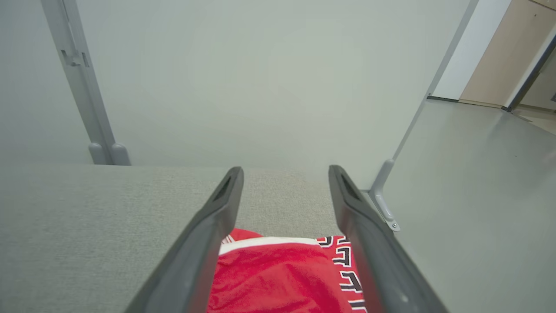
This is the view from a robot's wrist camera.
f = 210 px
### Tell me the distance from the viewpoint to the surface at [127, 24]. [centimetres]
That's 49.5 cm.

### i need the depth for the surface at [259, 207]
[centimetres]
Its depth is about 35.4 cm.

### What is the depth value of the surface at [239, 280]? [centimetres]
22.7 cm.

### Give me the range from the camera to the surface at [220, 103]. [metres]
The depth is 0.640 m.

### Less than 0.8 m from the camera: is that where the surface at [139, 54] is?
yes

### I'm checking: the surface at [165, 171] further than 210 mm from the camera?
yes

